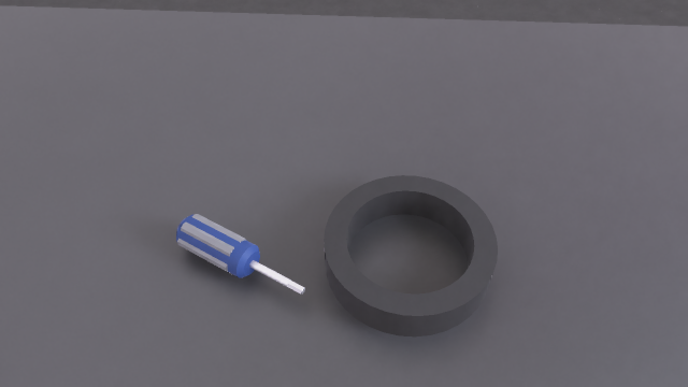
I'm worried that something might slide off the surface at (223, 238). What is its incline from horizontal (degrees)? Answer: 7°
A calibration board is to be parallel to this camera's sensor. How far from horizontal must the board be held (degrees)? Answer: 41°
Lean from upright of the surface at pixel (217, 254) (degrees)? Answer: 37°
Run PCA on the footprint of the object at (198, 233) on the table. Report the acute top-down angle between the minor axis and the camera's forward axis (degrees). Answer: 31°
